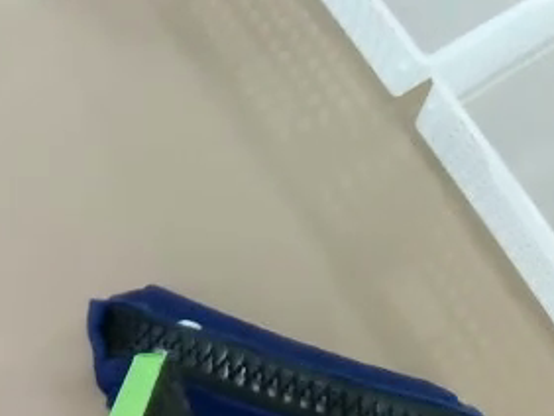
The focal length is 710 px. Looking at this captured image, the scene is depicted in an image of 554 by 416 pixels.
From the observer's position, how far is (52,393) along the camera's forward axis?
1.298ft

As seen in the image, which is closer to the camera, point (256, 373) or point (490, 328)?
point (256, 373)

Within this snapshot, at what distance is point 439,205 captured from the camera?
0.457m

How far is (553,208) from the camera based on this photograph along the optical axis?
46.4 centimetres

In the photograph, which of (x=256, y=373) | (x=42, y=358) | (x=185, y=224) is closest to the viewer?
(x=256, y=373)

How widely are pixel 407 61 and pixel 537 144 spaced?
0.409 ft

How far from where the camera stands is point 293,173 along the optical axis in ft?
1.477

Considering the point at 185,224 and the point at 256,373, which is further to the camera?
the point at 185,224

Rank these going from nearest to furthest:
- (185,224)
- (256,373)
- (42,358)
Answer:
(256,373) < (42,358) < (185,224)

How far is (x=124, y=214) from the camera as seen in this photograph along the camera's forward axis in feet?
1.409

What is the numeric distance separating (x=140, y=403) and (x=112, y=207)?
1.044 ft

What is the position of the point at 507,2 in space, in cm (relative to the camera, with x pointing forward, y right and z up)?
(50.6, 17.5, 15.5)

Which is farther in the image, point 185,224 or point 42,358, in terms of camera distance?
point 185,224

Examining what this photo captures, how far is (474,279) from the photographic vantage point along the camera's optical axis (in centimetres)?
44.6

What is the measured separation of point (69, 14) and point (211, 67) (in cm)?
10.6

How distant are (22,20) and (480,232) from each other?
0.340 m

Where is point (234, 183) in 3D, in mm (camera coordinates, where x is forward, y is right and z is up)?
(444, -26, 15)

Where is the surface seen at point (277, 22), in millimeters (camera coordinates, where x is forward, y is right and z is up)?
(477, 0, 127)

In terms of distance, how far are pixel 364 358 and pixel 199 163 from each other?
0.157 metres

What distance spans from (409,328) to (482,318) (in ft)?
0.163

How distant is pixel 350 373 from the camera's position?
16.01 inches

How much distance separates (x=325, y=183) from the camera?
45.1cm

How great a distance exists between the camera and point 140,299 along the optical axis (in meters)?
0.407
